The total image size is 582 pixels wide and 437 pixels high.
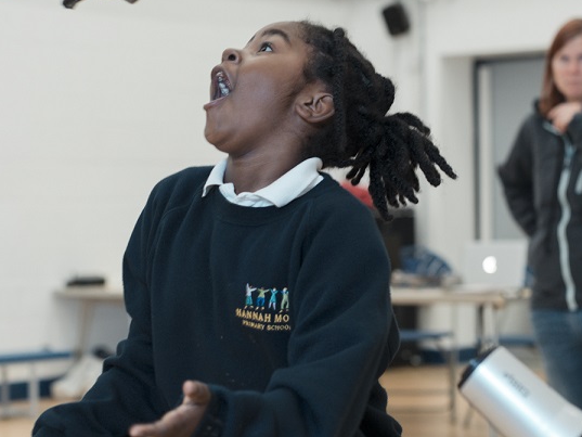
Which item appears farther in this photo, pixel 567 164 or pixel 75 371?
pixel 75 371

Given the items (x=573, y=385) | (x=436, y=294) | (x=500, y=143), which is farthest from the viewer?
(x=500, y=143)

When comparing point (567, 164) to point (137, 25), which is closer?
point (567, 164)

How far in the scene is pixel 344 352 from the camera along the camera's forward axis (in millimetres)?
1508

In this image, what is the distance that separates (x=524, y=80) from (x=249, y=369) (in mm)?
7851

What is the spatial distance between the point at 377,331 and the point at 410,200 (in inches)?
18.8

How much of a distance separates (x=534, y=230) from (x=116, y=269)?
14.8 feet

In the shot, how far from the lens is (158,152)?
337 inches

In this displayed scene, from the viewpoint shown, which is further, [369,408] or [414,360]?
[414,360]

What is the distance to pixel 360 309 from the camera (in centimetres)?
157

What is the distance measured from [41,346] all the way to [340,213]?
6.53 metres

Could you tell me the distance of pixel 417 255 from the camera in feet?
28.8

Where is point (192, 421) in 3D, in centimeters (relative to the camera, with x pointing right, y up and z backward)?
(-9, -18, -131)

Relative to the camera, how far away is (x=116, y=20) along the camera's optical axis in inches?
327

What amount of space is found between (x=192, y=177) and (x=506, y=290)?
15.8 feet

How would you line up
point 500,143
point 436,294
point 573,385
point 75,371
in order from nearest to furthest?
point 573,385 → point 436,294 → point 75,371 → point 500,143

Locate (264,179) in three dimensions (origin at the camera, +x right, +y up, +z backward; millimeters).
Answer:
(-32, 49, -1802)

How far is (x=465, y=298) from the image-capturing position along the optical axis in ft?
21.0

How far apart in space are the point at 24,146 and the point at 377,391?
6.32 m

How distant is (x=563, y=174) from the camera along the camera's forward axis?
4.04 m

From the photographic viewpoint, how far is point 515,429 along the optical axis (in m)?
1.26

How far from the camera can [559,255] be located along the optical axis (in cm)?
390

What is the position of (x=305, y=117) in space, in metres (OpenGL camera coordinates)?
(0.02, 0.13, -1.82)
